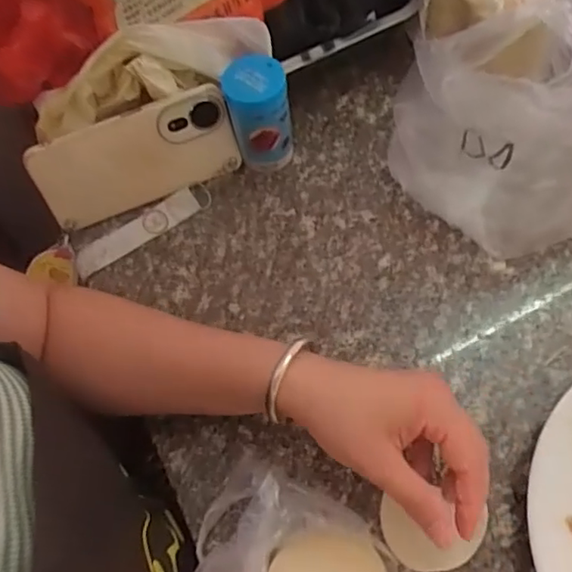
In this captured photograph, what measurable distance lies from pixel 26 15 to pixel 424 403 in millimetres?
409

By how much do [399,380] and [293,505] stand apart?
10.6 cm

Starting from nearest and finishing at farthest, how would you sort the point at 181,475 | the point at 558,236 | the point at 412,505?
the point at 412,505, the point at 181,475, the point at 558,236

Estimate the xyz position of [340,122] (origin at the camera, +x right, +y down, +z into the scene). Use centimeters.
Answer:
(5.0, -14.9, 54.2)

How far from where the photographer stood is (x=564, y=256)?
45.9 cm

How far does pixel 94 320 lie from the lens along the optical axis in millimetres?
391

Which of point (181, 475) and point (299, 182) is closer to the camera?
point (181, 475)

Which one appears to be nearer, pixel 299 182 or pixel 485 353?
pixel 485 353

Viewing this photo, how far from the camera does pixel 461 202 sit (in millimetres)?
463

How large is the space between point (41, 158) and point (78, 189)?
0.038 meters

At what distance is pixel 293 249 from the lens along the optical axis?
1.600ft

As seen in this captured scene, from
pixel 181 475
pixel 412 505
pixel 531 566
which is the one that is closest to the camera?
pixel 412 505

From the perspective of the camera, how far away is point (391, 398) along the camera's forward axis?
323 mm

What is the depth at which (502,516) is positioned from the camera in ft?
1.255

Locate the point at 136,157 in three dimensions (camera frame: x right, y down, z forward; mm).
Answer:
(-123, -106, 493)

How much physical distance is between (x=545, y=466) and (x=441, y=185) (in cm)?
22.0

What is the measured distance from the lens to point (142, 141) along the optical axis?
486 millimetres

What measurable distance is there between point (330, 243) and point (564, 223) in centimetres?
18.2

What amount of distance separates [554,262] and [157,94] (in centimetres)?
33.7

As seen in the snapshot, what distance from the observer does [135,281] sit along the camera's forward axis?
489 mm

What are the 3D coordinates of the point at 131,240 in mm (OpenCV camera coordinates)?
(-131, -38, 504)

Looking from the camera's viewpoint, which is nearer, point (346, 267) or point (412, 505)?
point (412, 505)

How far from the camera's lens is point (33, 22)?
1.517 ft
